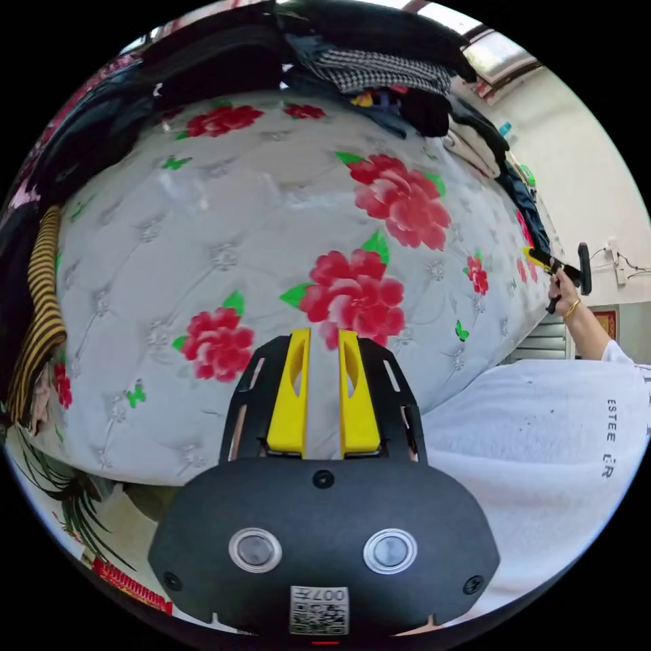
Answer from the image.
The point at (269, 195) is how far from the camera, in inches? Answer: Roughly 10.9 in.
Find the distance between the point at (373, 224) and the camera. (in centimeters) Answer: The depth is 31.4 cm.
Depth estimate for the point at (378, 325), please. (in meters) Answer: That's 0.311 m.
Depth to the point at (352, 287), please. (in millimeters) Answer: Close to 303 mm.
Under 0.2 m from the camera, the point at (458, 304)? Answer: no
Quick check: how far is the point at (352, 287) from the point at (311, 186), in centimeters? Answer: It's about 20.9 cm.
